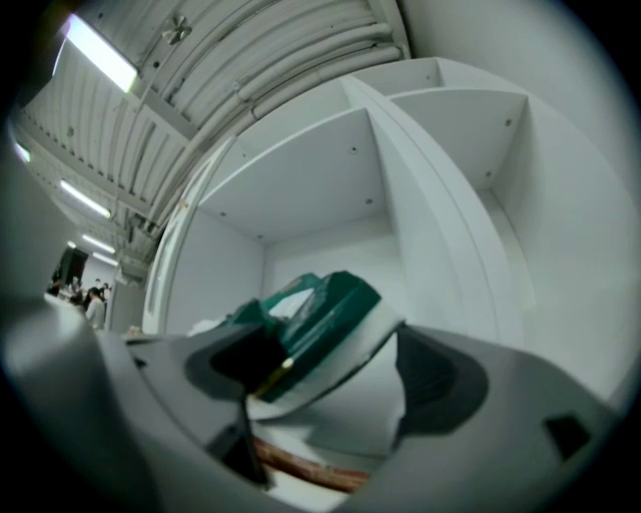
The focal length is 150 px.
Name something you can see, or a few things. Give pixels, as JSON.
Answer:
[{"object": "pack", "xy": [322, 315]}]

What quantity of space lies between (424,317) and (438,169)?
0.154 meters

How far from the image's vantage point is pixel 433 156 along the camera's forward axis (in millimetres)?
82

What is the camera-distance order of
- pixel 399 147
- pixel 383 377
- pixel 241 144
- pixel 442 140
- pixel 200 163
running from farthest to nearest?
pixel 200 163, pixel 241 144, pixel 442 140, pixel 383 377, pixel 399 147

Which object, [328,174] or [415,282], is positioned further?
[328,174]

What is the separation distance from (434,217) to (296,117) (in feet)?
1.741

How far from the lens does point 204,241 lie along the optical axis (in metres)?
0.296

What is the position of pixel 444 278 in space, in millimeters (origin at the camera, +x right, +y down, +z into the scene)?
(73, 15, 77)

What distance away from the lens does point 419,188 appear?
86mm

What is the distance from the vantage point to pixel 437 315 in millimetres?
100

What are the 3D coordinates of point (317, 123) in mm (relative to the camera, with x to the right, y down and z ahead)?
(-9, -178, 168)

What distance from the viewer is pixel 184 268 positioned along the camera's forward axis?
0.796 ft

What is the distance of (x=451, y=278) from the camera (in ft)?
0.220

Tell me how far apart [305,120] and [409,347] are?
0.581 m

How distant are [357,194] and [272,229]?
0.239m

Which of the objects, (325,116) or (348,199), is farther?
(325,116)

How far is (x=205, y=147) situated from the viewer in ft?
3.516

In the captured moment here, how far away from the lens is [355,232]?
0.361m
